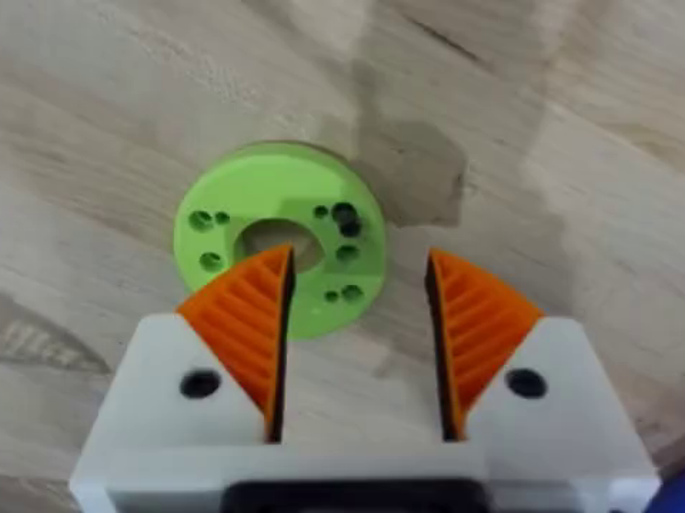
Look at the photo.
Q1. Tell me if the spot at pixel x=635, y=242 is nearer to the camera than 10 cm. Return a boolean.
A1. false

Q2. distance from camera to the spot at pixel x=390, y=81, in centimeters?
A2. 19.8 cm

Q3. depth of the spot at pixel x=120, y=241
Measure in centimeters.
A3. 24.0 cm

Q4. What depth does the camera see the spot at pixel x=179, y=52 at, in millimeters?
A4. 197 mm

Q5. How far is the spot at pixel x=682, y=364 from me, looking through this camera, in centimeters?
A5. 25.6 cm

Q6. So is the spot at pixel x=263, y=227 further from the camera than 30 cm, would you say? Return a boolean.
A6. false

